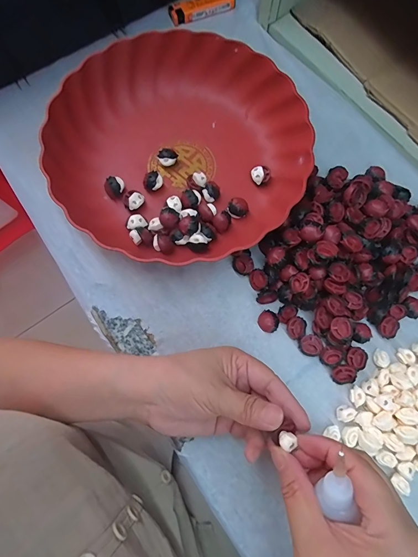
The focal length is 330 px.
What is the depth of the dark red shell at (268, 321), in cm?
30.0
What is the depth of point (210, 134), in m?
0.300
